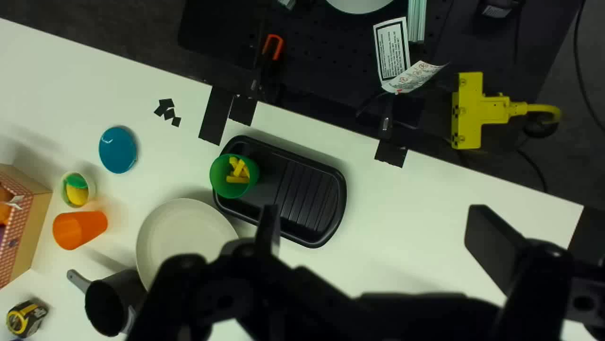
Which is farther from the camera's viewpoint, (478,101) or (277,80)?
(277,80)

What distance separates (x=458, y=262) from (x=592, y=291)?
519 mm

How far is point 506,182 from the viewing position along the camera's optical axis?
54.7 cm

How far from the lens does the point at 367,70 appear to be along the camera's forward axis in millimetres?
549

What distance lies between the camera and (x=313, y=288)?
89 millimetres

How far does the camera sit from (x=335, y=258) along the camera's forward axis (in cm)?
63.9

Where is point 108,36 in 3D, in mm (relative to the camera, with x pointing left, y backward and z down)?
(949, -1686, -655)

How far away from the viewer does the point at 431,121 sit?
0.538 m

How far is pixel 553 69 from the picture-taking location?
119.8 cm

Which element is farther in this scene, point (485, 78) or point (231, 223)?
point (231, 223)

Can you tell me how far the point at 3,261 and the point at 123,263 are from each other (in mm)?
249

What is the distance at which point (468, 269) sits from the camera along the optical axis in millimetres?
576

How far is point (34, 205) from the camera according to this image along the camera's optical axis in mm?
776

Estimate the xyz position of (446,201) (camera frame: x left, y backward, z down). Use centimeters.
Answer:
(-23.5, -57.4, 4.9)

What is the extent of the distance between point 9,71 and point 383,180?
2.915 feet

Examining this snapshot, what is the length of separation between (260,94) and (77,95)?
18.21 inches

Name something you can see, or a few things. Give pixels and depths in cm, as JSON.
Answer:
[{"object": "black tray", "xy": [307, 194], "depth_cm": 64.0}]

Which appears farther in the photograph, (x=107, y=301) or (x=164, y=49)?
(x=164, y=49)
